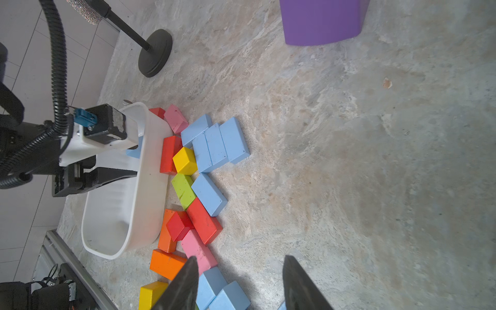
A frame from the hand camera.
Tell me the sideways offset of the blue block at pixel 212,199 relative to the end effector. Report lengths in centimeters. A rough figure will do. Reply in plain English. The side-to-side move that centers the gripper on the blue block at pixel 212,199 is 4 centimeters left.
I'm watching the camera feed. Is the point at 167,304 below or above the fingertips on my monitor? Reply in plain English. In the shot, the point at 167,304 is below the fingertips.
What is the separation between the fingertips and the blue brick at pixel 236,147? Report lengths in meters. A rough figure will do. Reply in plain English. The separation between the fingertips and the blue brick at pixel 236,147 measures 0.18 meters.
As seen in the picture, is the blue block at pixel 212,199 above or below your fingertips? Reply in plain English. In the picture, the blue block at pixel 212,199 is above the fingertips.
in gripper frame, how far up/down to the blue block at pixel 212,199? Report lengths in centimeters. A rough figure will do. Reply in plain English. The TCP, moving up or down in gripper coordinates to center on the blue block at pixel 212,199, needs to go 7 centimeters down.
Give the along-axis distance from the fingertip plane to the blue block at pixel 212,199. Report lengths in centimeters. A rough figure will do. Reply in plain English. Moving straight along its axis, the tool tip reaches the level of the blue block at pixel 212,199 after 15 centimeters.
